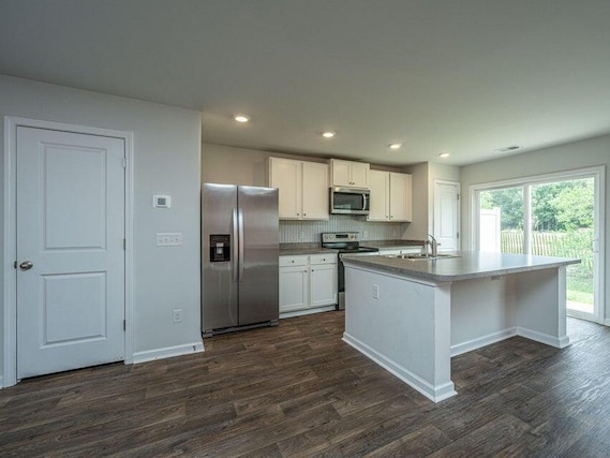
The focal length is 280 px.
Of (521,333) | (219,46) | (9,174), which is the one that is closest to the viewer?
(219,46)

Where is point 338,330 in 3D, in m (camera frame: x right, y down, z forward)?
(0.40, 1.20, 3.32)

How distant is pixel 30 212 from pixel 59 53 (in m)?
1.24

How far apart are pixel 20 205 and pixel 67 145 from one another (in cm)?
58

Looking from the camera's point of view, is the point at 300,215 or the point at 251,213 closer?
the point at 251,213

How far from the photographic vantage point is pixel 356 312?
2.88 metres

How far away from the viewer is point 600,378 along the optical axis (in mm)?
2131

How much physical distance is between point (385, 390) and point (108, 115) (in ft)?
10.5

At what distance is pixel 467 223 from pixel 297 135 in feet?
11.7

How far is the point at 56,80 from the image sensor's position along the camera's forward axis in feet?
7.68

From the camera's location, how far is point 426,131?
332cm

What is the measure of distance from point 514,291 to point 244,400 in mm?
2986

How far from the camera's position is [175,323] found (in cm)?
280

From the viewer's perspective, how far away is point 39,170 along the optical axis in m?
2.39

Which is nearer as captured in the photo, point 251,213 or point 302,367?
point 302,367

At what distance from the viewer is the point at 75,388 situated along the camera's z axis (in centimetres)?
225

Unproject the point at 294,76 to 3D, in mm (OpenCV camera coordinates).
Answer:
(-75, -1166, 2178)

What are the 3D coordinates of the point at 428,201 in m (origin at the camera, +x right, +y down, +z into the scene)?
(2.17, -0.49, 4.84)

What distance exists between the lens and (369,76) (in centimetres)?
214

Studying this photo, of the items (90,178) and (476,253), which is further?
(476,253)

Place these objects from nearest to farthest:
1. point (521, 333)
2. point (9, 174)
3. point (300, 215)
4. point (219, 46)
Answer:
point (219, 46)
point (9, 174)
point (521, 333)
point (300, 215)

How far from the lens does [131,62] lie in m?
2.06

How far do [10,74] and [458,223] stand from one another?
19.5 ft
